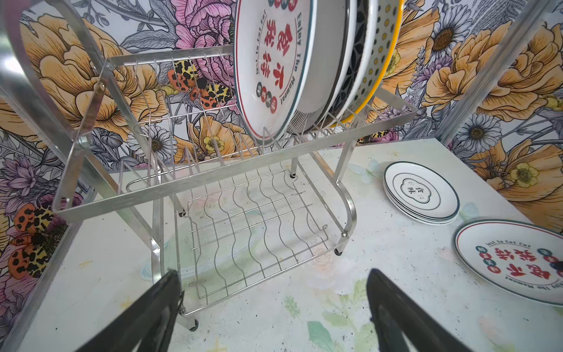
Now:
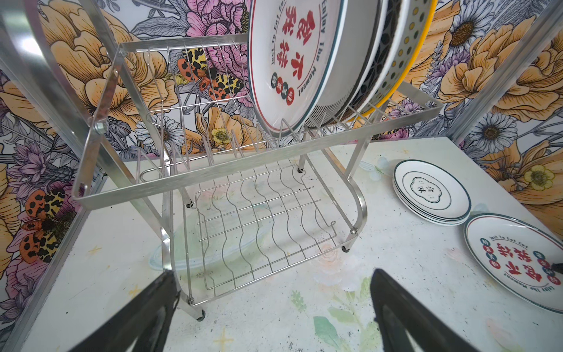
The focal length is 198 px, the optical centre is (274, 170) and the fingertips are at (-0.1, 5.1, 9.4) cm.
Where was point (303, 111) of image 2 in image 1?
[283, 119]
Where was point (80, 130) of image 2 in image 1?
[64, 144]
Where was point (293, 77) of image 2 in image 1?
[275, 86]
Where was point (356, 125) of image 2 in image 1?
[336, 131]
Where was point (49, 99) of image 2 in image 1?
[31, 115]
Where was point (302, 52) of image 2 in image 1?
[283, 63]
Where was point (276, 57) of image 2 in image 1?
[259, 68]
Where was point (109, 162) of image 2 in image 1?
[95, 174]
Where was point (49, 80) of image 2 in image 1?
[32, 97]
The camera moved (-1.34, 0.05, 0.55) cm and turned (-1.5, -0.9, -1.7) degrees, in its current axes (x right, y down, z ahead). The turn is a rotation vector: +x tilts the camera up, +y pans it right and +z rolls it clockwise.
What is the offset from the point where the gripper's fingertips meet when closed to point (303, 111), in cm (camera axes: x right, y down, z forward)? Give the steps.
Same point in image 1: (283, 119)
Lens distortion: small
Corrected for the turn = (283, 119) rotated by (1.5, 0.9, 1.7) degrees = (288, 114)
Disparity in x = 288 − 303 = -15 px
Pixels from centre = 288 − 274 = 14 px
Depth = (focal length × move right − pixels from centre × move ahead) / disparity = (198 × (-1.34) − 14 × 0.55) / (-15) = (-265.32 − 7.7) / (-15) = -273.02 / (-15) = 18.2 cm
Right of the camera ≈ 2.6 cm
Down from the camera ≈ -5.0 cm
Offset = (right, down, depth) − fingertips = (2.6, -5.0, 18.2) − (-0.1, 5.1, 9.4) = (2.7, -10.1, 8.8) cm
Would the fingertips close on that exact spot? no
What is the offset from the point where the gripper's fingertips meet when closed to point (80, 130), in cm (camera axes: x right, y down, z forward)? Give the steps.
Same point in image 1: (64, 144)
Lens distortion: small
Corrected for the turn = (64, 144) rotated by (1.5, 0.9, 1.7) degrees = (71, 133)
Disparity in x = 71 − 80 = -9 px, too small to triangulate
Depth ≈ 14.8 cm
Right of the camera ≈ -14.5 cm
Down from the camera ≈ -2.7 cm
Offset = (right, down, depth) − fingertips = (-14.5, -2.7, 14.8) − (-0.1, 5.1, 9.4) = (-14.4, -7.8, 5.4) cm
Would the fingertips close on that exact spot? no
